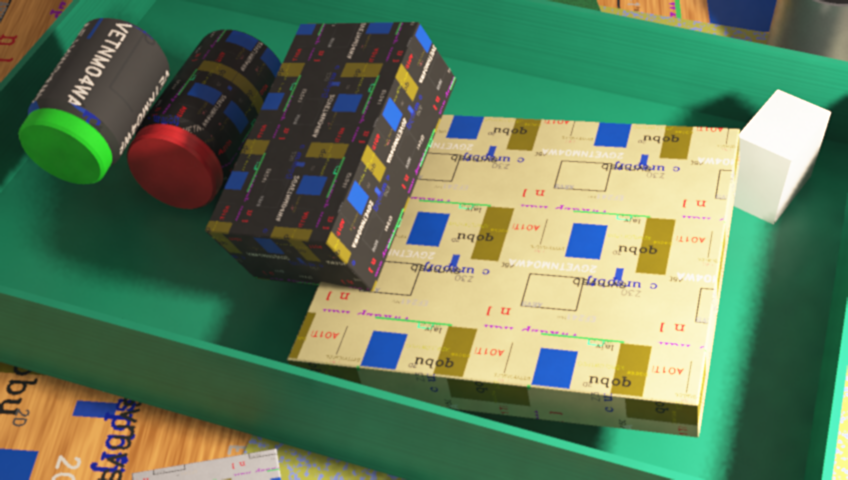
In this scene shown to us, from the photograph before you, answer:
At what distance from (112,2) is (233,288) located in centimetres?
29.8

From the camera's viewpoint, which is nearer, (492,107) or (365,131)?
(365,131)

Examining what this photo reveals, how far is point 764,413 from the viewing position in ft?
2.690

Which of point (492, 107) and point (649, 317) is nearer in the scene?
point (649, 317)

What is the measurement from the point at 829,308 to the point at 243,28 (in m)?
0.526

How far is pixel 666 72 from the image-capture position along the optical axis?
1.005 meters

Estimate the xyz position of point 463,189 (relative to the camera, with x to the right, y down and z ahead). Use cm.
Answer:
(2.6, -3.4, 86.9)

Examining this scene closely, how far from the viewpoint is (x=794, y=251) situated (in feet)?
3.013

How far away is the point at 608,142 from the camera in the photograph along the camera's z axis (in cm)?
87.9

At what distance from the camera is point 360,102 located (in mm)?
821

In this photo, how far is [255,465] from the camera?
2.352 ft

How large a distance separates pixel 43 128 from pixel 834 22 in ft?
1.903

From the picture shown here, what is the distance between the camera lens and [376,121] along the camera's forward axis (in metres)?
0.806

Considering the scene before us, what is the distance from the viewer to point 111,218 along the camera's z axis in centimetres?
93.3

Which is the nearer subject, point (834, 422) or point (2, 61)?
point (834, 422)

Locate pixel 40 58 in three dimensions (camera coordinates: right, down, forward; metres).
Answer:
(-0.283, -0.134, 0.959)

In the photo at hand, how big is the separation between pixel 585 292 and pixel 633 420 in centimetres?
8.7
